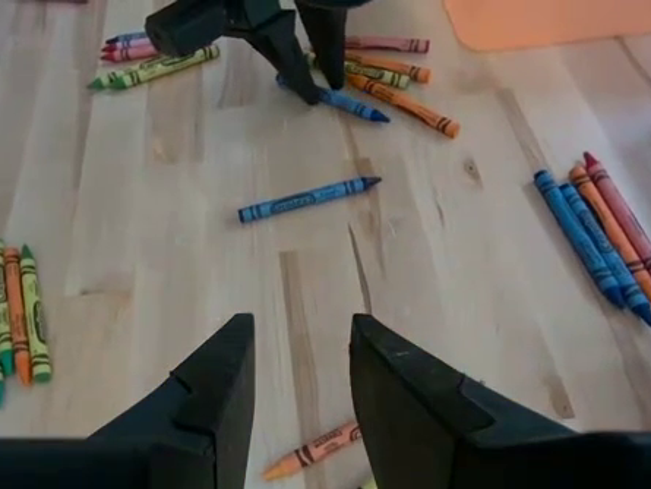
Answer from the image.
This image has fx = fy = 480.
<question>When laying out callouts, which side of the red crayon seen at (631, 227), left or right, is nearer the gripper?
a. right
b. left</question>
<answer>b. left</answer>
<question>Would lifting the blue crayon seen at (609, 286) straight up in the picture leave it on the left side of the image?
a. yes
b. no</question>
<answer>b. no</answer>
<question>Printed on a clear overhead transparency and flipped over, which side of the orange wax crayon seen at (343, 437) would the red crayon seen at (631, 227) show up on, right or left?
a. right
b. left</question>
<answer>b. left</answer>
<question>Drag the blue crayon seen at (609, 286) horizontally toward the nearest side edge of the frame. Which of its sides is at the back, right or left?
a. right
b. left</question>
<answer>b. left</answer>
